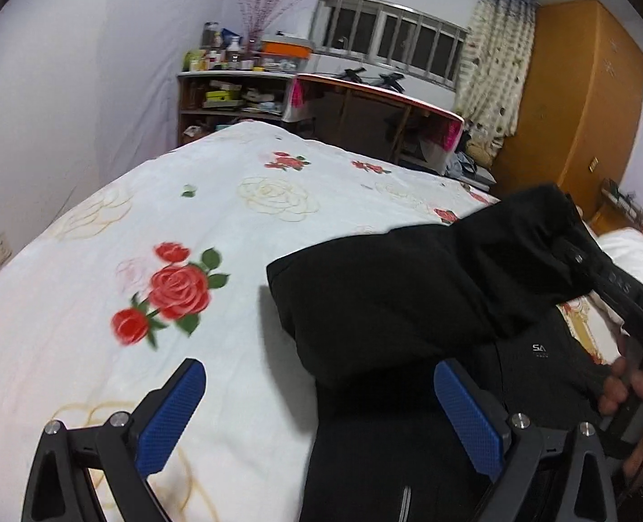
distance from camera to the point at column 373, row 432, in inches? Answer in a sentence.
Looking through the camera, the point at column 373, row 432 is about 8.0 inches away.
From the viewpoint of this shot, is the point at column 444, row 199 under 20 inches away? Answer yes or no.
no
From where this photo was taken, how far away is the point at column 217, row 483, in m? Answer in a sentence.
In this image, the depth of the point at column 217, row 483 is roughly 0.162 metres.
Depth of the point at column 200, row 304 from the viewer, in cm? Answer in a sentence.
The point at column 200, row 304 lies at roughly 30.4 centimetres from the camera.
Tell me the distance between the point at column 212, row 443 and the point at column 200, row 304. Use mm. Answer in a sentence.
The direct distance between the point at column 212, row 443 and the point at column 200, row 304 works out to 165 millimetres.
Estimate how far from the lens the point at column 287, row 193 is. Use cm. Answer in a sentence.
Measured from the camera, the point at column 287, row 193 is 61.1 centimetres away.
